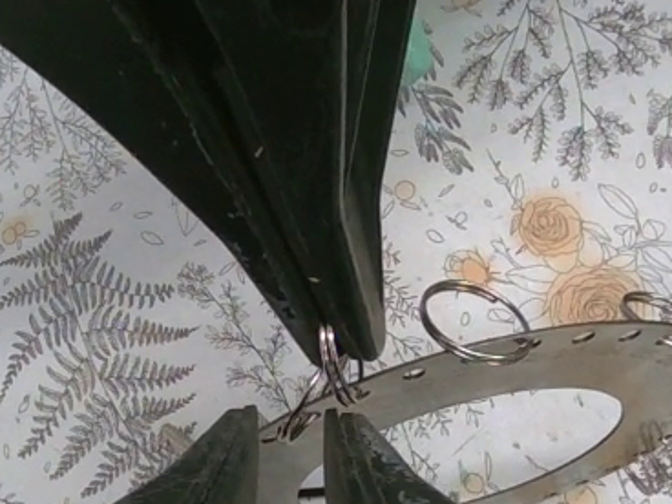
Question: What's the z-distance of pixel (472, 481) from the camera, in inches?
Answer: approx. 12.5 inches

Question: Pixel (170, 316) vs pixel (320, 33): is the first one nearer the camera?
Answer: no

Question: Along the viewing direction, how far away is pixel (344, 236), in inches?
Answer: approx. 4.8 inches

